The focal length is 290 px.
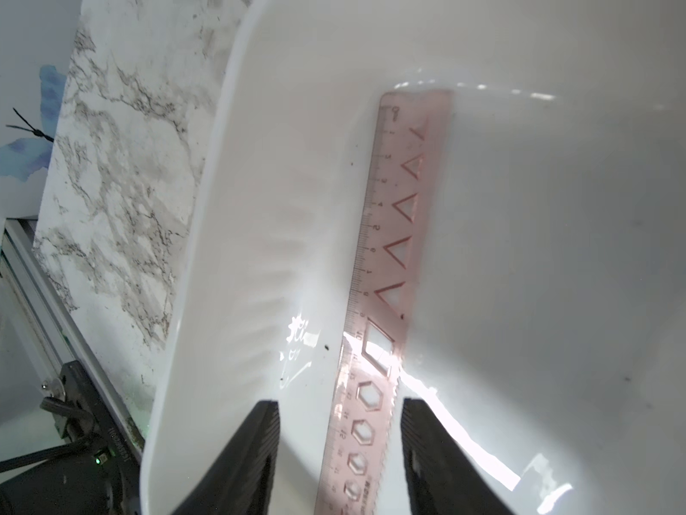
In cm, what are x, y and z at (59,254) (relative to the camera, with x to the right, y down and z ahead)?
(-28.8, -0.3, 28.1)

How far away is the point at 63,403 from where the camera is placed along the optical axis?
0.814 feet

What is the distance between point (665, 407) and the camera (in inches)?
3.86

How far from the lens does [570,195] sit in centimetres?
10.2

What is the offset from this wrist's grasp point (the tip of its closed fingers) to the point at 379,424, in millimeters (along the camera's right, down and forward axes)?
(20, 23, 42)

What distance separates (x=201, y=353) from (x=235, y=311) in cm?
2.0

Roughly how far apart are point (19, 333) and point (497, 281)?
0.49 metres

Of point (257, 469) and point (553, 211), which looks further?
point (553, 211)

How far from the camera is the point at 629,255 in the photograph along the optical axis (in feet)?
0.32

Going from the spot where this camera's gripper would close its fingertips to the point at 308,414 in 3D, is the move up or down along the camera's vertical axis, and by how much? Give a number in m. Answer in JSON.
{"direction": "down", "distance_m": 0.029}

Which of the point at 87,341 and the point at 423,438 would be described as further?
the point at 87,341

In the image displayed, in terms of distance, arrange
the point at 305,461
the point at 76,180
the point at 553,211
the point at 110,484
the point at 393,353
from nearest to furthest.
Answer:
1. the point at 553,211
2. the point at 393,353
3. the point at 305,461
4. the point at 110,484
5. the point at 76,180

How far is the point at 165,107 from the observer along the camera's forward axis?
19.7cm

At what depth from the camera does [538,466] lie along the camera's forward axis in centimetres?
11.2

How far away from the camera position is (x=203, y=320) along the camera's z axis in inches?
4.33

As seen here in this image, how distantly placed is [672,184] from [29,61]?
1.601ft

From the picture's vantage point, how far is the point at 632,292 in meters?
0.10

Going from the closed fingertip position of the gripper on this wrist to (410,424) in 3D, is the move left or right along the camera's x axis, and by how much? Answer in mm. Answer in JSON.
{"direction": "right", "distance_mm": 23}

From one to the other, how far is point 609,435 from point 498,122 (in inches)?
4.34

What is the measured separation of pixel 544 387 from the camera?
110 mm

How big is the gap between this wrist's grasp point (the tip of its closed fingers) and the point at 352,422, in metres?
0.06

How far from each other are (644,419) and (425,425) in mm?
81

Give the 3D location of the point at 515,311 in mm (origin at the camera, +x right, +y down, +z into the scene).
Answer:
(65, 19, 112)

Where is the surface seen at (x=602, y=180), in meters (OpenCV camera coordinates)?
(0.086, -0.024, 0.099)

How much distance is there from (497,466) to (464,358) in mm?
41

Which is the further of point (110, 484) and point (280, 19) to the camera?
point (110, 484)

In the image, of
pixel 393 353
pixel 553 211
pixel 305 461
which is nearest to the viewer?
pixel 553 211
